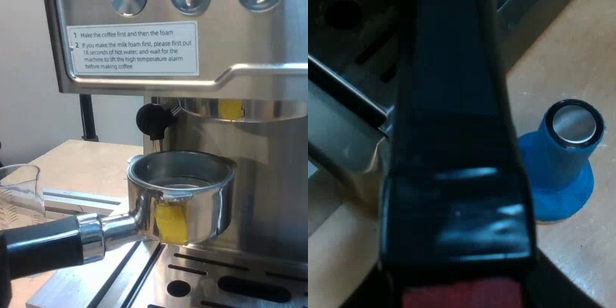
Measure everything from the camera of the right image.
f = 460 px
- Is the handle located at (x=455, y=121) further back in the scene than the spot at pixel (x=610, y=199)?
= no
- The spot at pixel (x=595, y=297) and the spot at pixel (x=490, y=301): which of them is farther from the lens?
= spot at pixel (x=595, y=297)
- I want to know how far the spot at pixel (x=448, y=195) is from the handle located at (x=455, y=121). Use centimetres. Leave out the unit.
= 1.7
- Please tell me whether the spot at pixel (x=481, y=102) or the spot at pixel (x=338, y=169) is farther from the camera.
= spot at pixel (x=338, y=169)
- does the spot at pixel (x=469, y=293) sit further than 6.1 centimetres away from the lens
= yes
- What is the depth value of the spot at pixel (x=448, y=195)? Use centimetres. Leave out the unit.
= 8.2
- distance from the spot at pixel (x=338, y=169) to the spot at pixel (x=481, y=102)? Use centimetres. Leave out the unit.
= 13.5
